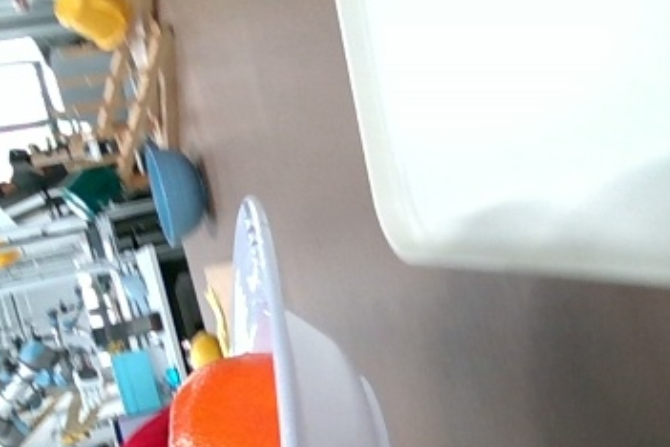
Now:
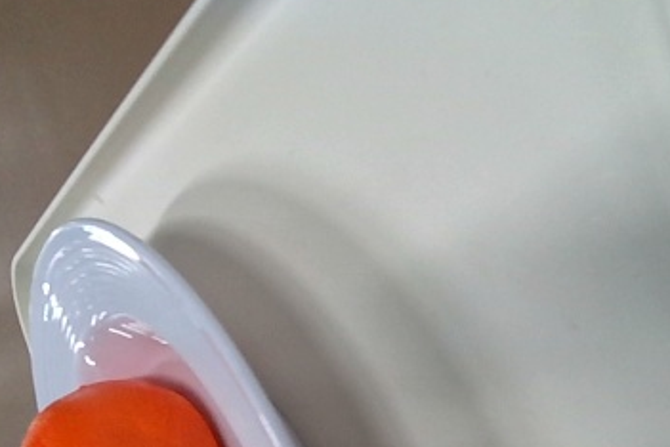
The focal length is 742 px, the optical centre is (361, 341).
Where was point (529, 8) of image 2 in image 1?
out of view
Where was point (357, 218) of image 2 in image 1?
out of view
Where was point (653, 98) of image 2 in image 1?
out of view
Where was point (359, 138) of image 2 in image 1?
out of view
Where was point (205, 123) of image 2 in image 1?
out of view
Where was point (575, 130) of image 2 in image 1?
out of view
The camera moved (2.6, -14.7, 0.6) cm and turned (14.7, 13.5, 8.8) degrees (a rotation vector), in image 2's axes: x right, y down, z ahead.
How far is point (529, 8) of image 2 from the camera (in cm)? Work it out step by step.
In image 1: out of view, so can't triangulate
Depth ≈ 11.8 cm
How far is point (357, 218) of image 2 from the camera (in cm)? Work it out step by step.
In image 1: out of view, so can't triangulate
Depth ≈ 16.7 cm
